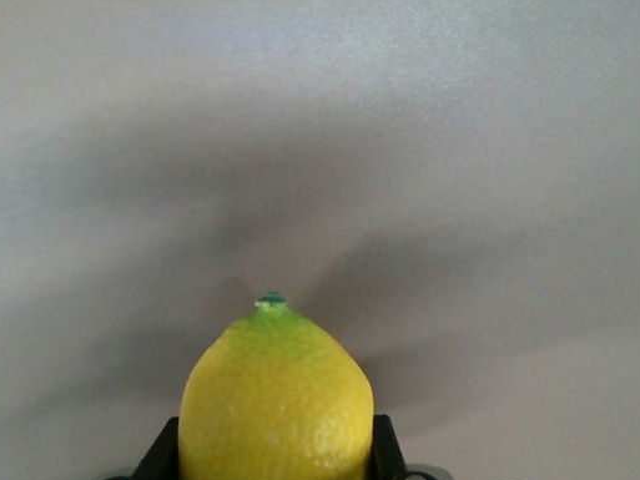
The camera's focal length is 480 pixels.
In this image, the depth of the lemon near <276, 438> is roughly 113 mm.
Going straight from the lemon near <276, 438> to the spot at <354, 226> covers 85 mm.
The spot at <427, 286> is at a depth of 182 mm.
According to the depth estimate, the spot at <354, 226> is 176 mm from the camera.
